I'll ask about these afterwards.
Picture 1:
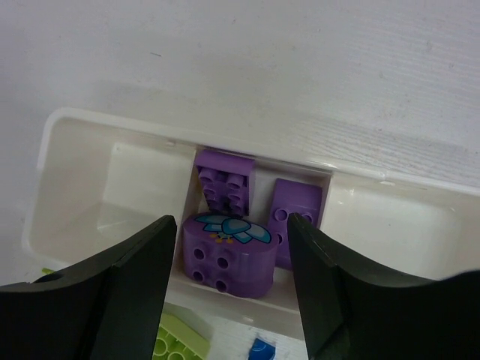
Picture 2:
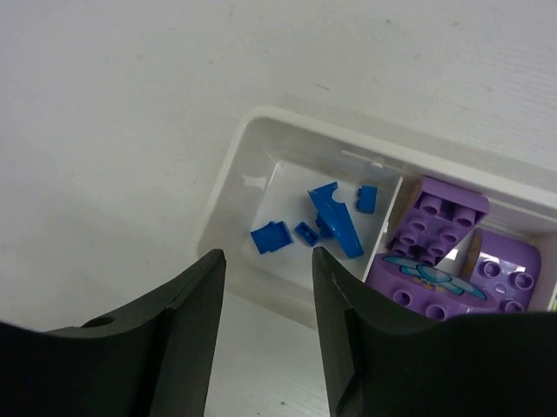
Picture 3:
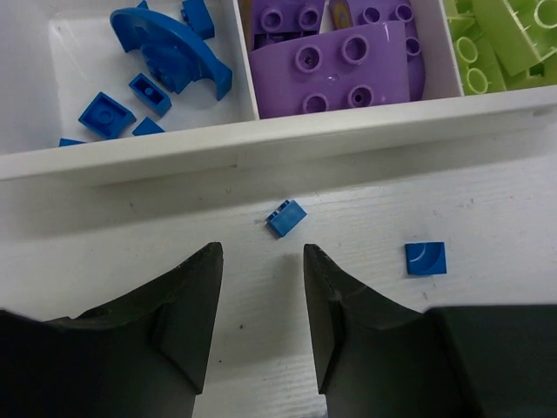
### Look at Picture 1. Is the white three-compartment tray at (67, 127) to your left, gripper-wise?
yes

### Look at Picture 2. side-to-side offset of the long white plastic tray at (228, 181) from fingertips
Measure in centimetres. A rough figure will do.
2 centimetres left

